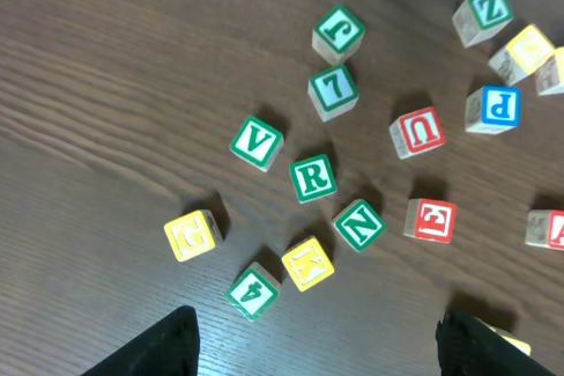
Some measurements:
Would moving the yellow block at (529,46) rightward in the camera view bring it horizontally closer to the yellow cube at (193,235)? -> no
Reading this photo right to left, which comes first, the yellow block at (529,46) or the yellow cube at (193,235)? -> the yellow block
